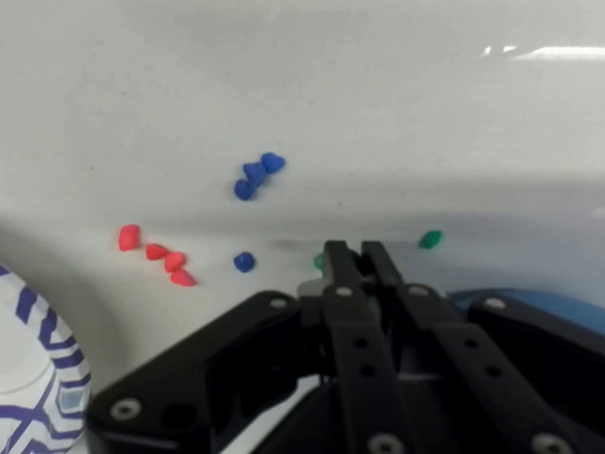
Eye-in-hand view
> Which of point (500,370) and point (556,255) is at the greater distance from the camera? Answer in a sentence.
My answer is point (556,255).
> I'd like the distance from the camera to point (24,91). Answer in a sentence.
I'd estimate 0.152 m.
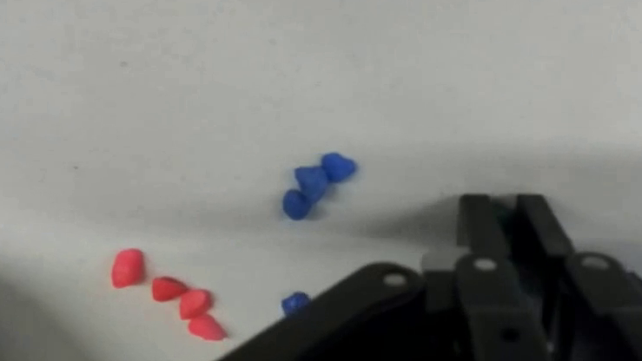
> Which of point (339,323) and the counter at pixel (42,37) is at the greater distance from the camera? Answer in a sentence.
My answer is the counter at pixel (42,37).
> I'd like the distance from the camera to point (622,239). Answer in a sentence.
I'd estimate 0.167 m.
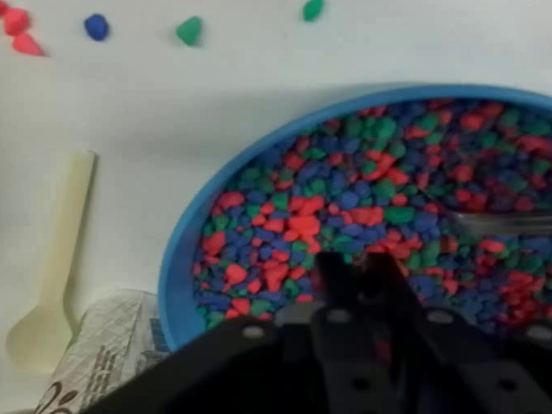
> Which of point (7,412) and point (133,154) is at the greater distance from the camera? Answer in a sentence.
My answer is point (7,412).
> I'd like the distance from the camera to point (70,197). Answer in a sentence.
I'd estimate 0.257 m.
